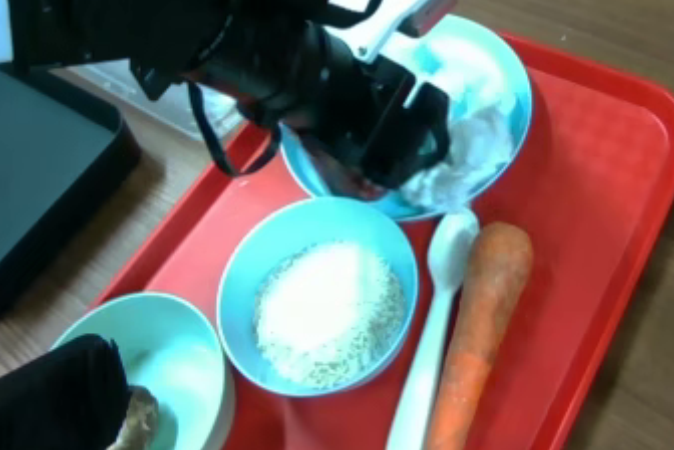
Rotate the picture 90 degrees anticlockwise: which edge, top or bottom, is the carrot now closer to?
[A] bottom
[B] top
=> B
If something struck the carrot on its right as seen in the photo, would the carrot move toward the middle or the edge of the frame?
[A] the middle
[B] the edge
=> A
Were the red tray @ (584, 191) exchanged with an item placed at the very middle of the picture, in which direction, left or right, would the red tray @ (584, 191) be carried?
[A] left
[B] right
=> A
